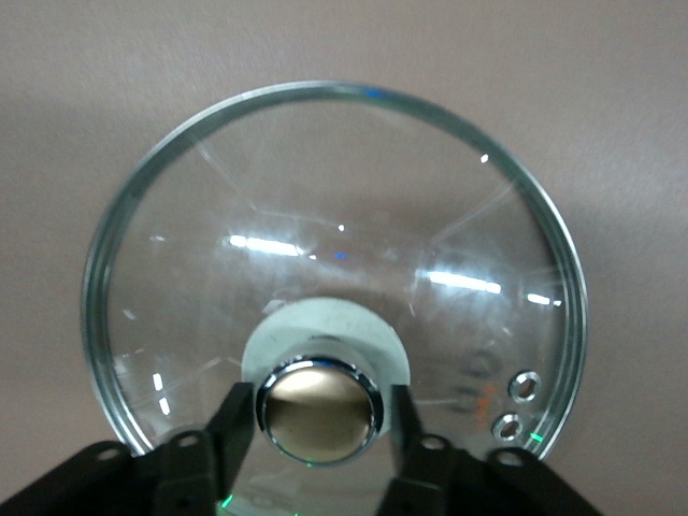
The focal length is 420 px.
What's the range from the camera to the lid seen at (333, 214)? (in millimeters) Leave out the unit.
195
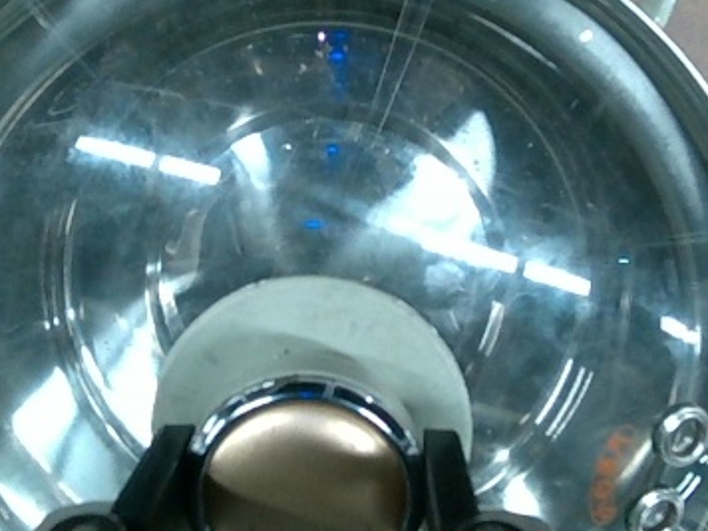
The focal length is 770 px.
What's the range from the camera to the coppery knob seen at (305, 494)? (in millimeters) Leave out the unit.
144
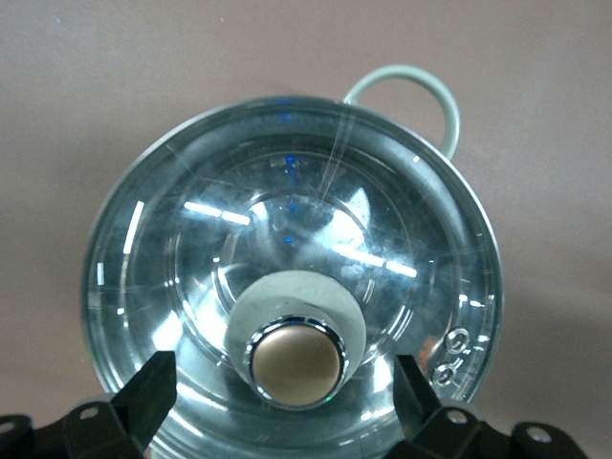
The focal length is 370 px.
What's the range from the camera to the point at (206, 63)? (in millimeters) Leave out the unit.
313
